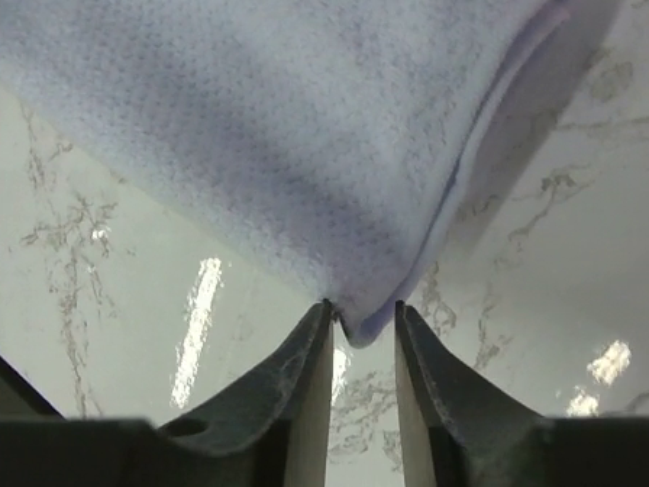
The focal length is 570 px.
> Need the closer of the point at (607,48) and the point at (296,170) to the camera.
The point at (607,48).
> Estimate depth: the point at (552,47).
Around 14.1 cm.
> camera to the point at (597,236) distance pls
Around 14.8 cm.
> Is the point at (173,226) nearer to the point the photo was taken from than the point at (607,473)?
No.
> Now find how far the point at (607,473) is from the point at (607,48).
Around 13.1 cm.
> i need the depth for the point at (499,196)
Around 16.0 cm.
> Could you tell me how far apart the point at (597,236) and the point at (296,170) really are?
Around 8.6 cm.
